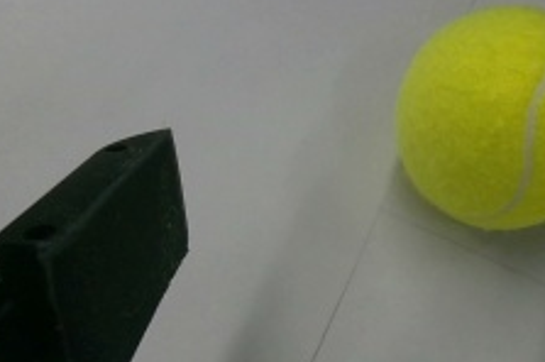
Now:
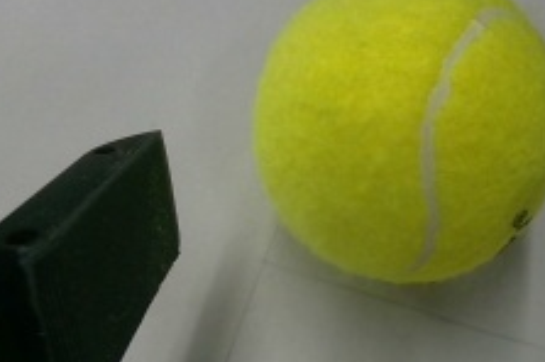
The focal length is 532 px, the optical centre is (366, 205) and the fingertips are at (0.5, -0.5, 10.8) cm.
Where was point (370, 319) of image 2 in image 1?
[454, 263]
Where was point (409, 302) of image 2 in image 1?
[486, 252]
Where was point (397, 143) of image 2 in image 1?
[512, 116]
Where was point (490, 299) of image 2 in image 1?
out of view
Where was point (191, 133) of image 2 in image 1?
[329, 111]
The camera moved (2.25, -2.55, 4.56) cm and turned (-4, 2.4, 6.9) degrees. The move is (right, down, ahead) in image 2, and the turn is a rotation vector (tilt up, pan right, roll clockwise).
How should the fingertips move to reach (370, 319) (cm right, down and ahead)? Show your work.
Same point in image 1: (454, 263)
Lens distortion: small
Without the rotation = (454, 263) rotated by (4, -2.4, -6.9) degrees = (435, 216)
Parallax in y = 216 − 319 = -103 px
Pixels from centre = 216 − 205 = 11 px
Depth = (focal length × move down − pixels from centre × move ahead) ÷ parallax = (532 × (-2.55) − 11 × 4.56) ÷ (-103) = (-1356.6 − 50.16) ÷ (-103) = -1406.76 ÷ (-103) = 13.7 cm
Right of the camera = (x − centre x) × depth ÷ focal length = (370 − 366) × 13.7 ÷ 532 = 0.1 cm
Down from the camera = (y − centre y) × depth ÷ focal length = (319 − 205) × 13.7 ÷ 532 = 2.9 cm
Offset = (right, down, depth) − fingertips = (0.1, 2.9, 13.7) − (0.5, -0.5, 10.8) = (-0.4, 3.4, 2.9) cm
Would closing now pinch that exact spot? no
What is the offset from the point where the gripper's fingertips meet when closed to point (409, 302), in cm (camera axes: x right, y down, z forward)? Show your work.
Same point in image 1: (486, 252)
Lens distortion: small
Without the rotation = (486, 252) rotated by (4, -2.4, -6.9) degrees = (465, 201)
Parallax in y = 201 − 302 = -101 px
Pixels from centre = 201 − 205 = -4 px
Depth = (focal length × move down − pixels from centre × move ahead) ÷ parallax = (532 × (-2.55) − (-4) × 4.56) ÷ (-101) = (-1356.6 − (-18.24)) ÷ (-101) = -1338.36 ÷ (-101) = 13.3 cm
Right of the camera = (x − centre x) × depth ÷ focal length = (409 − 366) × 13.3 ÷ 532 = 1.1 cm
Down from the camera = (y − centre y) × depth ÷ focal length = (302 − 205) × 13.3 ÷ 532 = 2.4 cm
Offset = (right, down, depth) − fingertips = (1.1, 2.4, 13.3) − (0.5, -0.5, 10.8) = (0.6, 2.9, 2.5) cm
Would closing now pinch that exact spot? no
